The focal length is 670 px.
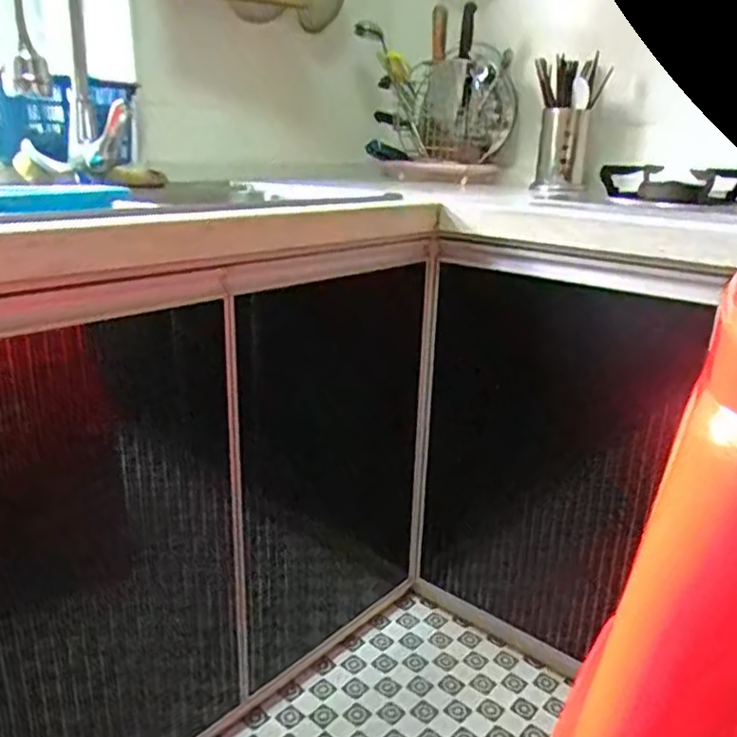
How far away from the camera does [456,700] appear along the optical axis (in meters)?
1.075

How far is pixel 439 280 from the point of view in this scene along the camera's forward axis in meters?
1.137

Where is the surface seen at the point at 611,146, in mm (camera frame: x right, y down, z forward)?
(521, -476, 1431)

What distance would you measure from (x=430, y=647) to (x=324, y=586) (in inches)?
9.19

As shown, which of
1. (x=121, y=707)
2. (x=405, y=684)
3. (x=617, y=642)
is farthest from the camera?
(x=405, y=684)

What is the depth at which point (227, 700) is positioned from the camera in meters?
1.060

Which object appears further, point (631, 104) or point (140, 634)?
point (631, 104)

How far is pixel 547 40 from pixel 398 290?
2.519 ft

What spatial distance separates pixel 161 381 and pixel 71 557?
285 millimetres

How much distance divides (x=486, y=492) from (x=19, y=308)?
0.921 meters

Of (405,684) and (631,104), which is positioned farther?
(631,104)

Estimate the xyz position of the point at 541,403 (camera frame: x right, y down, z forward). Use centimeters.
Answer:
(32.0, 6.4, 123.2)

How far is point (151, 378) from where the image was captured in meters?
1.025

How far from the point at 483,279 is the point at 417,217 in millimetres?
165

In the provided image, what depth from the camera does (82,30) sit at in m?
1.016

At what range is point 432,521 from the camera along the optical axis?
1.314 meters

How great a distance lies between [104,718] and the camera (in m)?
0.990

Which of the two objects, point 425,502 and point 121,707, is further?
point 425,502

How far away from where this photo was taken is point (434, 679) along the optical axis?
3.662 ft

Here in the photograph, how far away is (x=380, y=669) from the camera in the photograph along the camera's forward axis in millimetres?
1135

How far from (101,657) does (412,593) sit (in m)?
0.578

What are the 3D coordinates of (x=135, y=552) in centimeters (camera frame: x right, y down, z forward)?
(-34.8, 27.4, 99.5)

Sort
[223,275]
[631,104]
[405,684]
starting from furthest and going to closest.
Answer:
[631,104], [405,684], [223,275]
